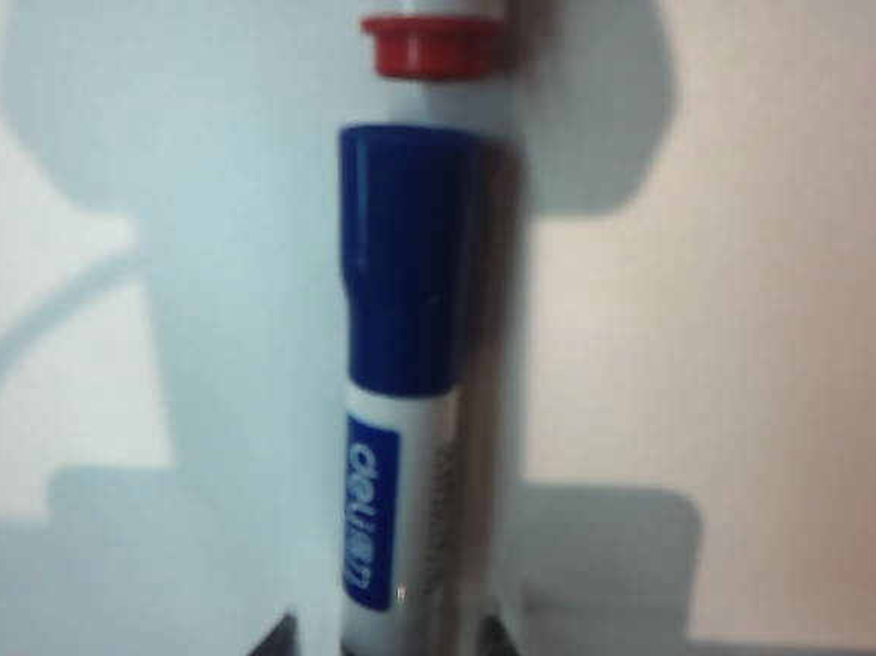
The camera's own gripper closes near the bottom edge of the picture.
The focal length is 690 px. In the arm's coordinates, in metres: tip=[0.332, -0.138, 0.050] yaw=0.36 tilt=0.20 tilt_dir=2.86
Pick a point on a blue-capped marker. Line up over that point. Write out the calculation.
Blue-capped marker: at (407, 175)
Going straight down, the gripper lands at: (396, 619)
Gap right in the image: about 0.001 m
Gap up in the image: about 0.062 m
Image right, in the arm's axes = (cos(yaw), sin(yaw)) = (cos(0.36), sin(0.36)) = (0.936, 0.352)
Image up, in the arm's axes = (-sin(yaw), cos(yaw)) = (-0.352, 0.936)
Move = gap right * image right + gap up * image up = 0.001 * (0.936, 0.352) + 0.062 * (-0.352, 0.936) = (-0.021, 0.058) m
Goal = tip + move = (0.332, -0.138) + (-0.021, 0.058) = (0.311, -0.080) m
Distance to move = sqrt((-0.021)^2 + 0.058^2) = 0.062 m
Lined up already (within 0.02 m)? 0.062 >= 0.02, so no
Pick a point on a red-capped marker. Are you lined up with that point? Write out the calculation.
Red-capped marker: at (428, 38)
Going straight down, the gripper lands at: (396, 619)
Gap right in the image: about 0.003 m
Gap up in the image: about 0.076 m
Image right, in the arm's axes = (cos(yaw), sin(yaw)) = (cos(0.36), sin(0.36)) = (0.936, 0.352)
Image up, in the arm's axes = (-sin(yaw), cos(yaw)) = (-0.352, 0.936)
Move = gap right * image right + gap up * image up = 0.003 * (0.936, 0.352) + 0.076 * (-0.352, 0.936) = (-0.024, 0.072) m
Goal = tip + move = (0.332, -0.138) + (-0.024, 0.072) = (0.308, -0.066) m
Distance to move = sqrt((-0.024)^2 + 0.072^2) = 0.076 m
Lined up (within 0.02 m)? 0.076 >= 0.02, so no
